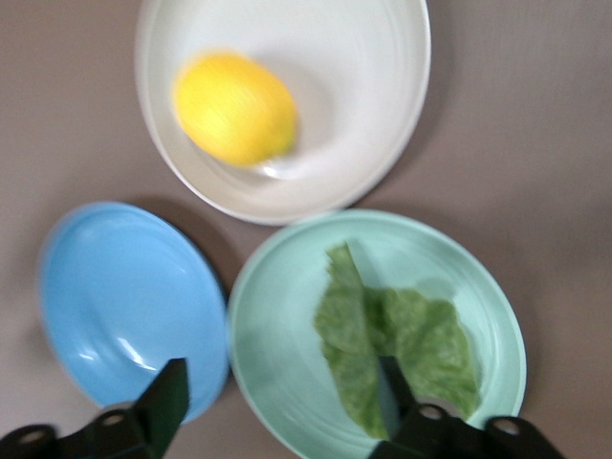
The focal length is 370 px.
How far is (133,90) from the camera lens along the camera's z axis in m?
0.295

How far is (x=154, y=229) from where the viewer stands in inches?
11.37

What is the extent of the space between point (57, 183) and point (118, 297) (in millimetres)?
122

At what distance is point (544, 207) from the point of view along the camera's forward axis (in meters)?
0.218

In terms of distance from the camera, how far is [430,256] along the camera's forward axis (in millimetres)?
226

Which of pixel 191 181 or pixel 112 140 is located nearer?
pixel 191 181

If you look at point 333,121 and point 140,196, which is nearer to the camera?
point 333,121

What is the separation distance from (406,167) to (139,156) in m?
0.215

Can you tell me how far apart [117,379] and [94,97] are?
251mm

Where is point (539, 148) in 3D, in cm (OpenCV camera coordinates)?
(13.5, -4.8, 21.3)

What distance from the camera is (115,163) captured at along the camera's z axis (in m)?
0.314

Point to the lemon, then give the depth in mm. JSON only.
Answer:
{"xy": [235, 108], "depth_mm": 206}

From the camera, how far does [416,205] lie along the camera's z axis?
240mm

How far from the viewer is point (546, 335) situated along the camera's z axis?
0.229m

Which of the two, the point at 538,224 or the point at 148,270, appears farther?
the point at 148,270

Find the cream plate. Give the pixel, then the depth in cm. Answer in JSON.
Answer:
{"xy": [382, 144], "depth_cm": 22.4}

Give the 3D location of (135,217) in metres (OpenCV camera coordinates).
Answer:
(-0.136, -0.011, 0.289)

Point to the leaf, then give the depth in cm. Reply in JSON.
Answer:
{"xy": [356, 342], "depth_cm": 25.6}

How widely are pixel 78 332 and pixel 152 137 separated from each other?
0.640 ft

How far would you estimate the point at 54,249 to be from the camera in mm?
319

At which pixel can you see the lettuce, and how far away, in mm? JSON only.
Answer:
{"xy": [410, 344], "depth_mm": 243}
